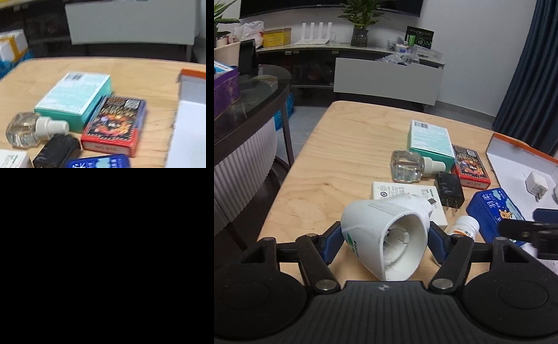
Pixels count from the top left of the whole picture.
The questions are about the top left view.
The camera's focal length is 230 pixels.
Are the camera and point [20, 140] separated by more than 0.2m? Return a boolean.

true

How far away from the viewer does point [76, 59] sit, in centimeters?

48.9cm

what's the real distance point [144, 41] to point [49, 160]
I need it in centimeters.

98.1cm

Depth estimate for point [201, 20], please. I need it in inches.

56.8in

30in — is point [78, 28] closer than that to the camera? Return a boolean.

false

